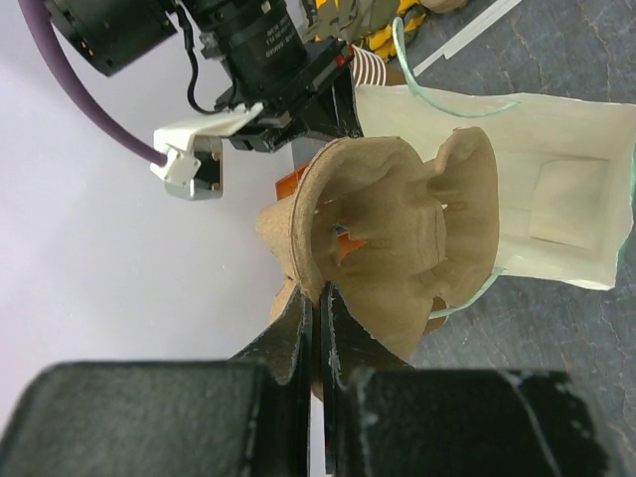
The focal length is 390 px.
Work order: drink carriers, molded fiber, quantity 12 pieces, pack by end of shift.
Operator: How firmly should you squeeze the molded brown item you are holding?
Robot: Gently, so it doesn't crush or tear.
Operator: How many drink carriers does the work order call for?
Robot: 12 pieces
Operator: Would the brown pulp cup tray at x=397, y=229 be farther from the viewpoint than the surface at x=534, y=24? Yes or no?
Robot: no
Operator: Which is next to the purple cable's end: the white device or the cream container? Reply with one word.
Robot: Device
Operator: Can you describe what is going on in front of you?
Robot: My dark gripper fingers are at a brown molded piece, with a cream-colored container with green cord-like trim beside it. Another black robotic gripper with a white camera-like device and a purple cable reaches in from the top, against a plain pale surface and a dark grey one.
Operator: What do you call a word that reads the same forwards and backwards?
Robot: A word that reads the same in both directions is called a palindrome.
